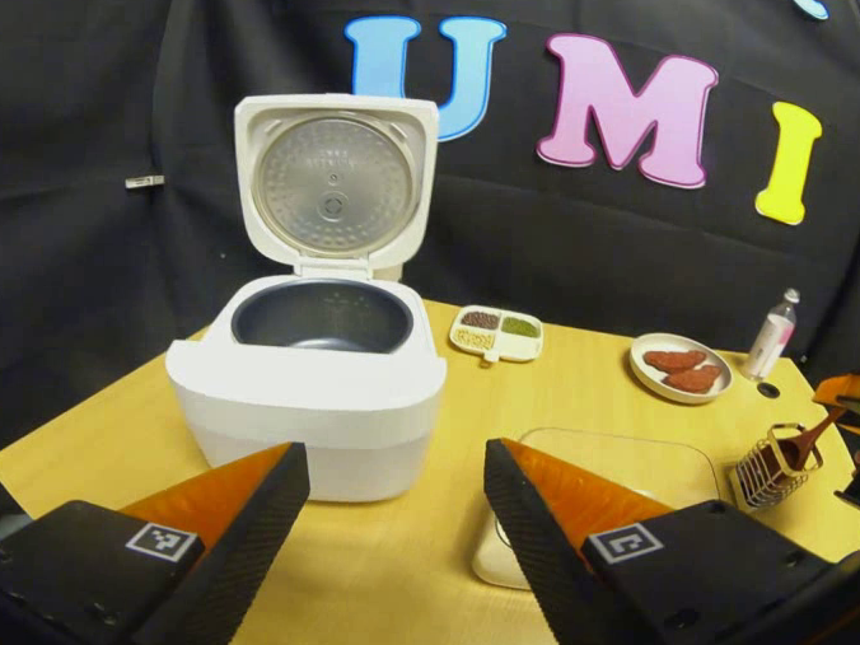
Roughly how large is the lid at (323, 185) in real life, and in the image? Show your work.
Physical size ≈ 24.3 cm
Endpoints: (239, 185), (431, 185)
Apparent size = 431 − 239 = 192 px
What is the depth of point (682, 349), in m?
0.622
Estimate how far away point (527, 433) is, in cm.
46.8
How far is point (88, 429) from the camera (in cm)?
37.0
